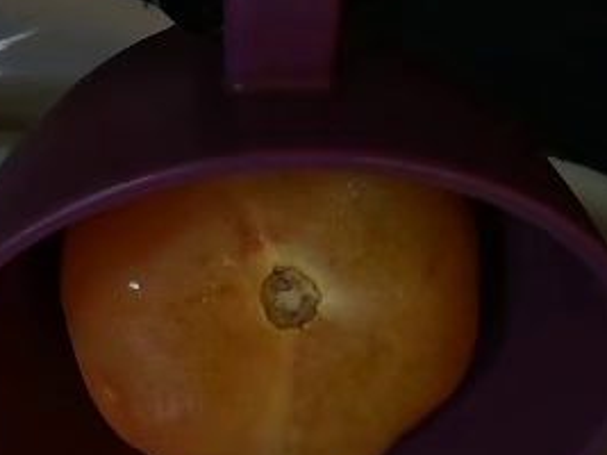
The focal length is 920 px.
the surface at (505, 412) z-depth - 14.1 cm
the surface at (260, 133) or the surface at (280, 422) farther away - The surface at (280, 422)
the surface at (583, 328)–the surface at (469, 317) distance - 1.6 cm
